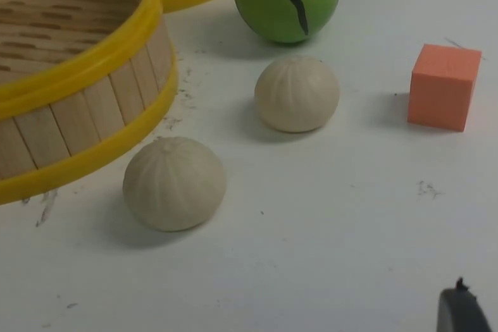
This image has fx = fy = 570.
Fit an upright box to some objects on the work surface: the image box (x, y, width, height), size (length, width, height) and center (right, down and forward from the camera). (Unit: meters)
beige round garlic bulb: [123, 137, 104, 94]; [0.049, 0.031, 0.040]; [-0.036, 0.014, 0.292] m

